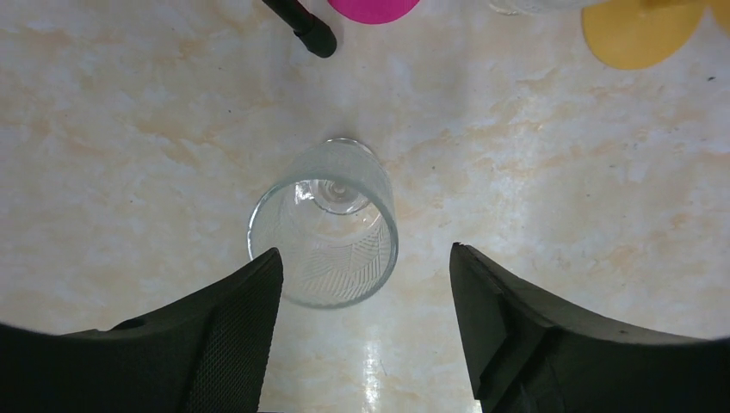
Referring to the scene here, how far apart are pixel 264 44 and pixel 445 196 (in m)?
0.162

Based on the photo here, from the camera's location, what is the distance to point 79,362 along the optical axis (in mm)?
46

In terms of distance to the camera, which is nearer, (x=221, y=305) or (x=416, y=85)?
(x=221, y=305)

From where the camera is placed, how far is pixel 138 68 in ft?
0.805

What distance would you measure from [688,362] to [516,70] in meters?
0.234

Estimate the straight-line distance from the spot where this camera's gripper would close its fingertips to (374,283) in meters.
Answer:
0.029

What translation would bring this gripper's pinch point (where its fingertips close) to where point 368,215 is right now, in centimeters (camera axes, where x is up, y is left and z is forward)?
(1.3, 0.2, 13.2)

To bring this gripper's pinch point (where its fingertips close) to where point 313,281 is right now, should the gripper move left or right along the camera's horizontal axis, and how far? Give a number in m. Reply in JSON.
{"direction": "left", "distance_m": 0.029}

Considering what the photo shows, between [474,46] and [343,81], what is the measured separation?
0.290ft

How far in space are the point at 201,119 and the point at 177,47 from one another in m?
0.047

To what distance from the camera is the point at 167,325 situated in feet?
0.236

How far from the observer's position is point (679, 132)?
0.842 feet

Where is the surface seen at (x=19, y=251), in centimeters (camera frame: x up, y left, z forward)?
(-3.6, 28.1, 29.4)

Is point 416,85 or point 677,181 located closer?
point 416,85

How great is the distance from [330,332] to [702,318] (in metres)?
0.314

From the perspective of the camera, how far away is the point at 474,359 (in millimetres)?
119

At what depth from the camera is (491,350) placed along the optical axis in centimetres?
10.2

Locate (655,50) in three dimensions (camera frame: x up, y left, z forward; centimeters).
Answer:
(10.1, -18.3, 23.7)

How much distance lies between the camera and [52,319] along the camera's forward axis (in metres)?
0.317

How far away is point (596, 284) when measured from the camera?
0.300 metres

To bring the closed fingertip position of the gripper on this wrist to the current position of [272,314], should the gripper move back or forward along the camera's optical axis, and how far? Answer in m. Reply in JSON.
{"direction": "back", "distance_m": 0.018}

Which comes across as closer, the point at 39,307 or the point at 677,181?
the point at 677,181

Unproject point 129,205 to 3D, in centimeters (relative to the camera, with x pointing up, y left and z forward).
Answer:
(0.1, 18.3, 27.9)

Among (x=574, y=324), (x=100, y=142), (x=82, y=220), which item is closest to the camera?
(x=574, y=324)

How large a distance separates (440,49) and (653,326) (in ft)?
0.960

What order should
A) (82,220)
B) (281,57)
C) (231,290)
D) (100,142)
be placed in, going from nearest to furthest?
(231,290)
(281,57)
(100,142)
(82,220)

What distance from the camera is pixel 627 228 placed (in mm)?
282
